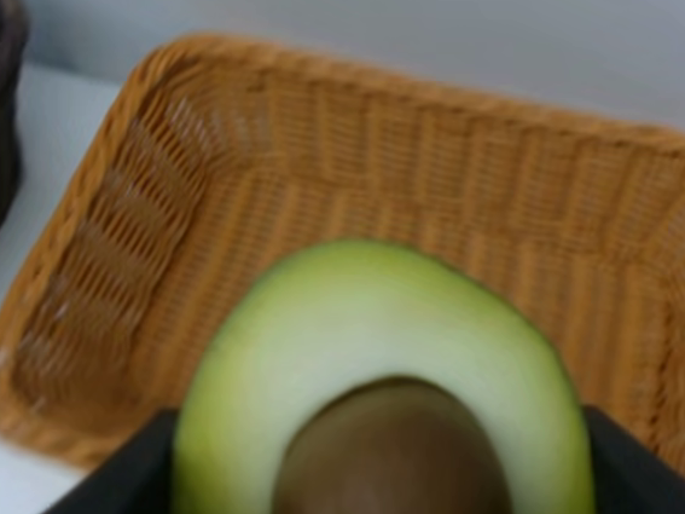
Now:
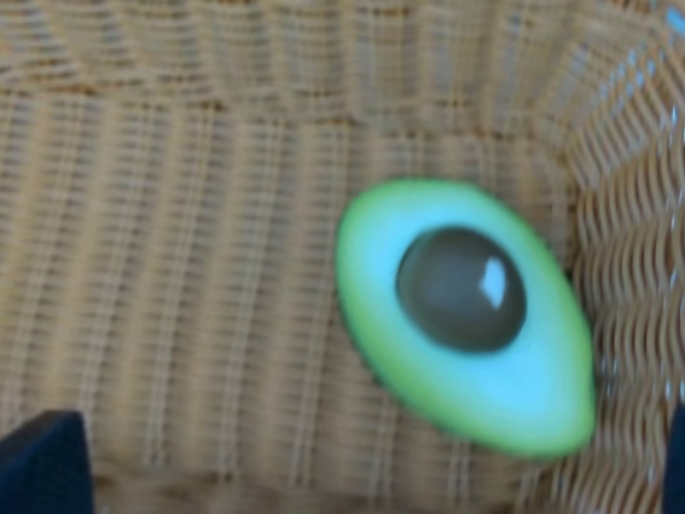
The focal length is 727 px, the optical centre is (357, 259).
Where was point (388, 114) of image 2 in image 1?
[539, 229]
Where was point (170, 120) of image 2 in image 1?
[381, 211]
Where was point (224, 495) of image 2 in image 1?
hidden
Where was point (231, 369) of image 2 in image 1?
hidden
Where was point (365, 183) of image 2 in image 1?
[517, 273]
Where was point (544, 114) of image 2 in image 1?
[655, 245]
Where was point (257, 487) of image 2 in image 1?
hidden
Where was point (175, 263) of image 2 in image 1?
hidden
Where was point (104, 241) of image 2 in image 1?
hidden
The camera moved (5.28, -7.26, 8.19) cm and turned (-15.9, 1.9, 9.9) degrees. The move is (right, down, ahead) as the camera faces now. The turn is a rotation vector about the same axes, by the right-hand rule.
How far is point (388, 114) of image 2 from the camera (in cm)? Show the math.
Same point in image 1: (539, 229)
Lens distortion: small
Without the rotation = (539, 229) rotated by (15.9, -1.9, -9.9) degrees = (497, -10)
Shift in y = -10 - 114 = -124 px
Pixels from centre = -10 - 259 = -269 px
Depth = (focal length * move down - pixels from centre * move ahead) / shift = (727 * (-7.26) - (-269) * 8.19) / (-124) = (-5278.02 - (-2203.11)) / (-124) = -3074.91 / (-124) = 24.8 cm
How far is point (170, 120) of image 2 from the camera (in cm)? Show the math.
Same point in image 1: (381, 211)
Lens distortion: small
Without the rotation = (381, 211) rotated by (15.9, -1.9, -9.9) degrees = (330, -1)
Shift in x = 330 - 170 = 160 px
Pixels from centre = 330 - 357 = -27 px
Depth = (focal length * move right - pixels from centre * move ahead) / shift = (727 * 5.28 - (-27) * 8.19) / 160 = (3838.56 - (-221.13)) / 160 = 4059.69 / 160 = 25.4 cm
